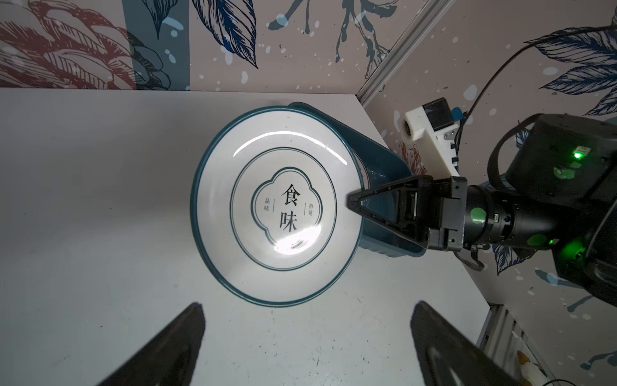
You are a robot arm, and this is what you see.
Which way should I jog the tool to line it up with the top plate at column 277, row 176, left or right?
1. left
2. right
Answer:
1
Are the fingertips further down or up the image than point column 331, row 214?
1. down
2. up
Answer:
1
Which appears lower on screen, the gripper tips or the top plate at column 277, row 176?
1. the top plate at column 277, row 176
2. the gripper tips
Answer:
2
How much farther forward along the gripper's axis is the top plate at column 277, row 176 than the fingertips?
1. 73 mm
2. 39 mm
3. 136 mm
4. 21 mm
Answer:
3
